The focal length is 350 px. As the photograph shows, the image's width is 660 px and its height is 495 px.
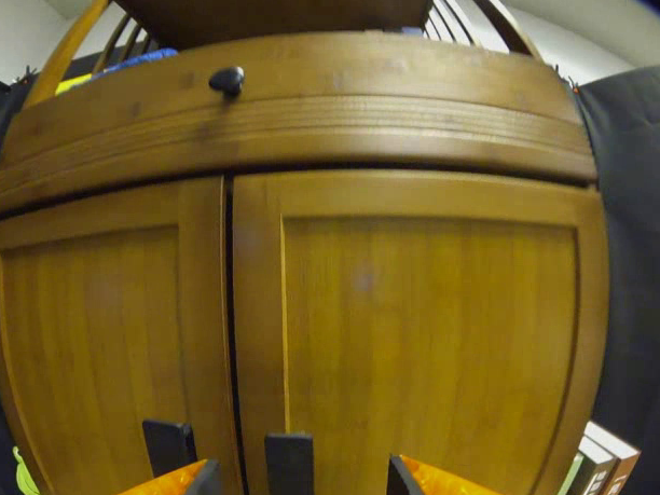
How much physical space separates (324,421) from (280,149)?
0.702 feet

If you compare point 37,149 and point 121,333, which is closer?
point 121,333

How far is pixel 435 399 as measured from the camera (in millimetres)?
210

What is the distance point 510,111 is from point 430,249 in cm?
14.7

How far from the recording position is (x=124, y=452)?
20.4 centimetres

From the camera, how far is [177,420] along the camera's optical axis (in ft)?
0.683

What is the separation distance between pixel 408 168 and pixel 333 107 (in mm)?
71

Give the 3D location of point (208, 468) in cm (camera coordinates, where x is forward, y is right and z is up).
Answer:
(11.3, -5.2, -10.6)

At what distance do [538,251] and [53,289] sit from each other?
385 millimetres

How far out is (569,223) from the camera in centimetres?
21.5

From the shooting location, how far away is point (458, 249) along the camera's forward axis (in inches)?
8.60

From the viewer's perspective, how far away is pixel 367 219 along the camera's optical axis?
0.222 m

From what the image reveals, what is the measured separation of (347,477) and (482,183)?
10.32 inches

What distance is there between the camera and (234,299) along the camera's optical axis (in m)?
0.218

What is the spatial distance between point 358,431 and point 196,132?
0.272 meters

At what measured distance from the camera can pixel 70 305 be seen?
0.220 m

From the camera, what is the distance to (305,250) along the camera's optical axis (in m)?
0.222

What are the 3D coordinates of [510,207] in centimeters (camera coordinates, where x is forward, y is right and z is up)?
(21.7, 12.5, 3.7)

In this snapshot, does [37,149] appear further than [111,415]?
Yes

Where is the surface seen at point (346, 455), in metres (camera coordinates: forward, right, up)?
(0.208, 0.016, -0.169)
